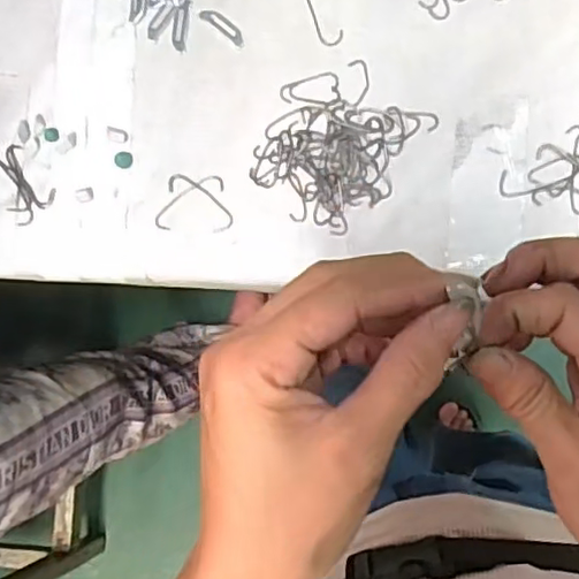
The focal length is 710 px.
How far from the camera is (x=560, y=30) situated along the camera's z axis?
0.440 metres

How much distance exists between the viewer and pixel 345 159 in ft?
1.489

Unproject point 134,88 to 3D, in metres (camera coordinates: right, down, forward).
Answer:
(-0.105, -0.136, 0.480)

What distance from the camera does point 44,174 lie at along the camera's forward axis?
48.3cm

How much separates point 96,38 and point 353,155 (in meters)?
0.195

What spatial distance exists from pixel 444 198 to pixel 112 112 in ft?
0.753

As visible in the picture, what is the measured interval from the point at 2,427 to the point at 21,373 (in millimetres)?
88

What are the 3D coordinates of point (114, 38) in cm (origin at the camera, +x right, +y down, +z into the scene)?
(-11.8, -17.1, 48.2)

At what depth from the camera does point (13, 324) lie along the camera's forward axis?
4.229ft

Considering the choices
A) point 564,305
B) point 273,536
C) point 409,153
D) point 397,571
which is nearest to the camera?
point 273,536

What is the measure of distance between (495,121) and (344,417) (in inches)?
11.56

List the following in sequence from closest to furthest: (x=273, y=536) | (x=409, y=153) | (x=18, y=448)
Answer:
(x=273, y=536) < (x=409, y=153) < (x=18, y=448)

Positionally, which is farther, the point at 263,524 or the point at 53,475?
the point at 53,475

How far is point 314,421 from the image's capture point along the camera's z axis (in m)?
0.215

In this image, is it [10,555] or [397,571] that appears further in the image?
[10,555]

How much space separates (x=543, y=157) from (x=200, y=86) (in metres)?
0.230

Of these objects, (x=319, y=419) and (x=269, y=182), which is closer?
(x=319, y=419)

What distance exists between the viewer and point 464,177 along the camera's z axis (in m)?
0.444

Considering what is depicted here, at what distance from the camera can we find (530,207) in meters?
0.439

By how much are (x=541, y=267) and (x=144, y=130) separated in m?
0.308

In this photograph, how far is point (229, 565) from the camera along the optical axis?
0.713 feet

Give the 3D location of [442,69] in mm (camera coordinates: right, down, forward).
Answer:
(100, -143, 450)

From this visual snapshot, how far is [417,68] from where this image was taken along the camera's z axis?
45.3 cm
